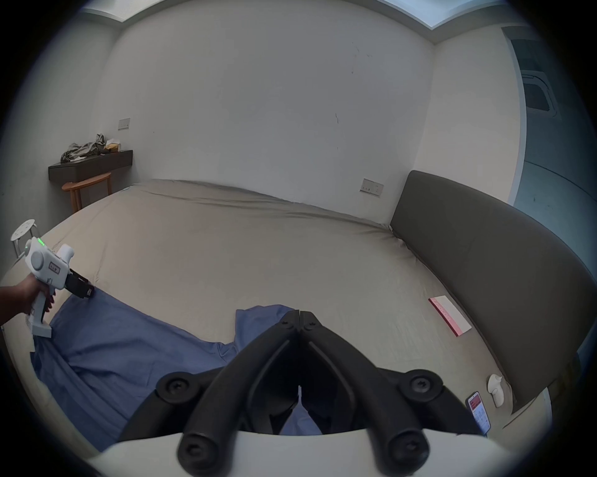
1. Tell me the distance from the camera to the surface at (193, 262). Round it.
Approximately 18 inches
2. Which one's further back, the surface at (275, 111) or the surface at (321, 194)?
The surface at (321, 194)
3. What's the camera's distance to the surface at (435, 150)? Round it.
Approximately 35 inches
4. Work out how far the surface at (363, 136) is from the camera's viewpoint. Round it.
Approximately 41 inches
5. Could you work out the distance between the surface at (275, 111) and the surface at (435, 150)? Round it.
Approximately 44 inches
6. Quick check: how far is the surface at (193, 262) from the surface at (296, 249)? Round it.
Approximately 15 inches
